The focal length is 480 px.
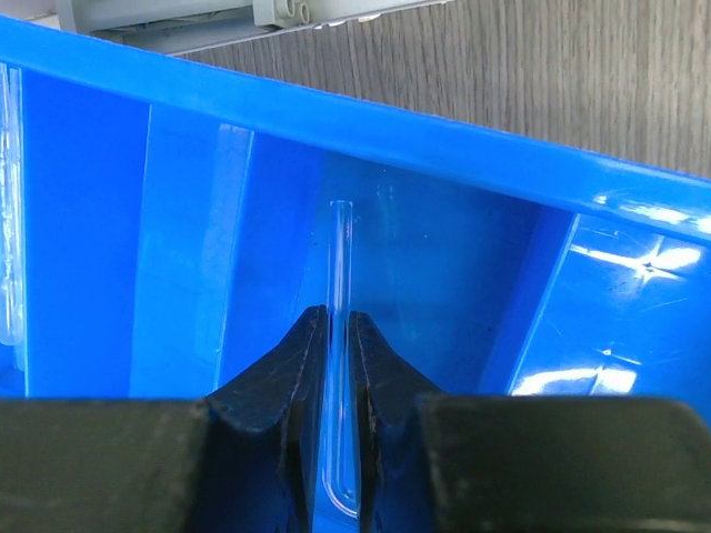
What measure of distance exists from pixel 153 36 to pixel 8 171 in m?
0.096

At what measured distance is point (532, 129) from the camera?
16.3cm

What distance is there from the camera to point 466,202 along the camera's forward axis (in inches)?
6.77

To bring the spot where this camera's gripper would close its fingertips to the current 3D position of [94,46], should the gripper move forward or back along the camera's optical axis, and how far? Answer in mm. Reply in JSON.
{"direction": "back", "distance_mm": 44}

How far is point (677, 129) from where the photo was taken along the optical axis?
151 mm

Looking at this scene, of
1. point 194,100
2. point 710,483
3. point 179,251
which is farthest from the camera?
point 179,251

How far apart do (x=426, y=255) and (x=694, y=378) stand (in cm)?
10.0

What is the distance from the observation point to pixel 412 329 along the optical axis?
0.190 meters

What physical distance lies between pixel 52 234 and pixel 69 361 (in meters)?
0.060

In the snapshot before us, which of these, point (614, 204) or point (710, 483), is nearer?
point (710, 483)

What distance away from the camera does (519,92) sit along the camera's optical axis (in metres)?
0.162

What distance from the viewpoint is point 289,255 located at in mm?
177

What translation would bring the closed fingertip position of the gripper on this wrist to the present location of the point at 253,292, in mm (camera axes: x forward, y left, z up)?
(7, 27, 9)

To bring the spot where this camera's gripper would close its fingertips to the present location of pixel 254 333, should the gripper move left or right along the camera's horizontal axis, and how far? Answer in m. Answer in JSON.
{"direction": "left", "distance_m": 0.029}

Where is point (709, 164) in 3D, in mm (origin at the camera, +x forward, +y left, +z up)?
(150, -110, 32)

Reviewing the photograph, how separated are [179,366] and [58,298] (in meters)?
0.068

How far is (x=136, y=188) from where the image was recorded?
20.7 centimetres

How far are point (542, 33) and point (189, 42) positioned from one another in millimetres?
152

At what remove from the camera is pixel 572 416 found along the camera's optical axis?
0.033 m

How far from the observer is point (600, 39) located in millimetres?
151

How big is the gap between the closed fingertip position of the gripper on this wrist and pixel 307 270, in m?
0.050

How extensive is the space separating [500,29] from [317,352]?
0.121 m

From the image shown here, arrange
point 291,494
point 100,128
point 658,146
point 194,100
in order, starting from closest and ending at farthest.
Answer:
point 291,494 < point 194,100 < point 658,146 < point 100,128

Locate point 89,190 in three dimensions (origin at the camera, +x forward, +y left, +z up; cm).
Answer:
(18.3, 10.3, 2.9)

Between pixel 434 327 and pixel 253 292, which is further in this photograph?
pixel 434 327

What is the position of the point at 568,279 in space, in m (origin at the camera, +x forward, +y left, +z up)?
(0.168, -0.074, -0.004)

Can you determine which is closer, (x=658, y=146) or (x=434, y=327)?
(x=658, y=146)
